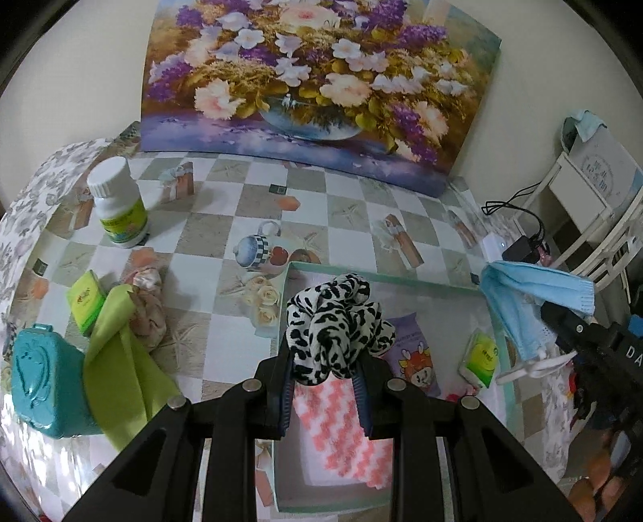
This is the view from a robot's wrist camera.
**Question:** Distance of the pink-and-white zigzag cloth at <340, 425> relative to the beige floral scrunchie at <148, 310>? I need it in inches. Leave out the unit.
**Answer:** 8.1

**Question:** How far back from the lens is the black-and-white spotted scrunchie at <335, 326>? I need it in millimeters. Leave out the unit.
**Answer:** 99

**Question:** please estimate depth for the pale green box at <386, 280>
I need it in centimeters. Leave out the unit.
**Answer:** 27.6

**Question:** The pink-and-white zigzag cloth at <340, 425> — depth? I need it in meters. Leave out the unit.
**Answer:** 0.182

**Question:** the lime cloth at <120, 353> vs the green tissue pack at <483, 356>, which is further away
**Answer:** green tissue pack

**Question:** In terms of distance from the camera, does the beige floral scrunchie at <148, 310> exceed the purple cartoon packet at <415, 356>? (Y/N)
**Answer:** N.

